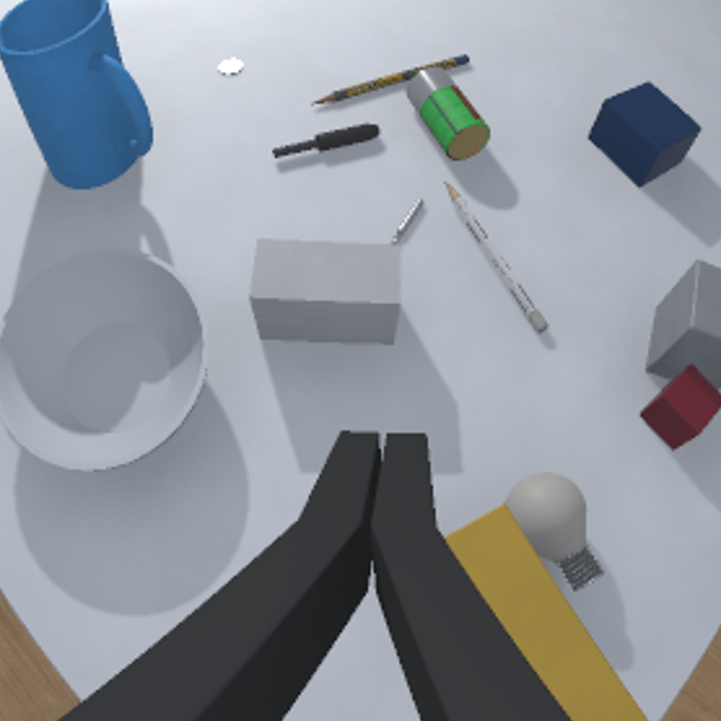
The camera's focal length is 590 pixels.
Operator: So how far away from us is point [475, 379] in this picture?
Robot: 30.3 cm
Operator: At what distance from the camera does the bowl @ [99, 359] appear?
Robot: 29.5 cm
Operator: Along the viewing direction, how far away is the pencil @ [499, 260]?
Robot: 32.5 cm
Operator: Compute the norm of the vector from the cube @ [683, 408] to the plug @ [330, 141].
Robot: 26.3 cm
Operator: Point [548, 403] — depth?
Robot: 29.9 cm
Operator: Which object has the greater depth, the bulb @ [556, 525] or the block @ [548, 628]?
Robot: The bulb
